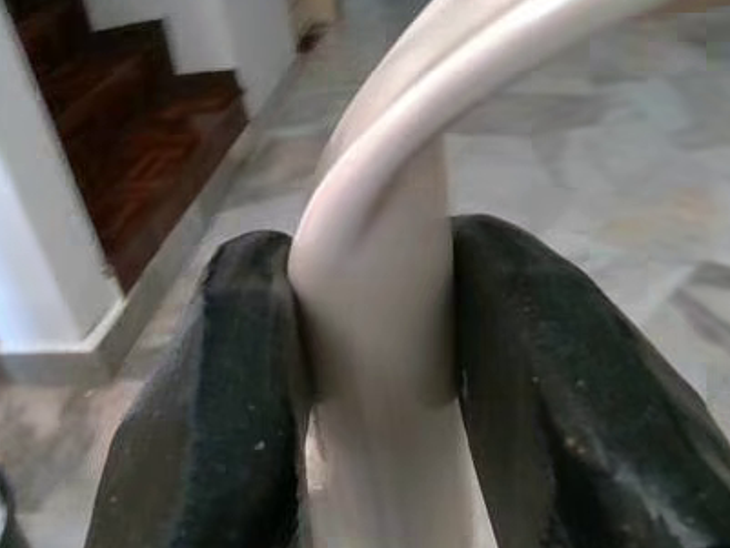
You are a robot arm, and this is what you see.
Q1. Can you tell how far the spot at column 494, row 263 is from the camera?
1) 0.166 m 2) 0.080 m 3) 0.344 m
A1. 2)

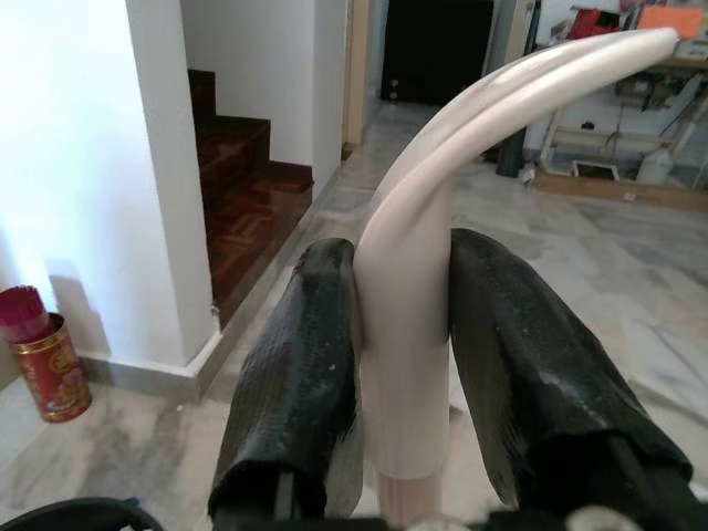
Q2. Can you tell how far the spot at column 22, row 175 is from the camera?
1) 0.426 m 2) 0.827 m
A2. 2)

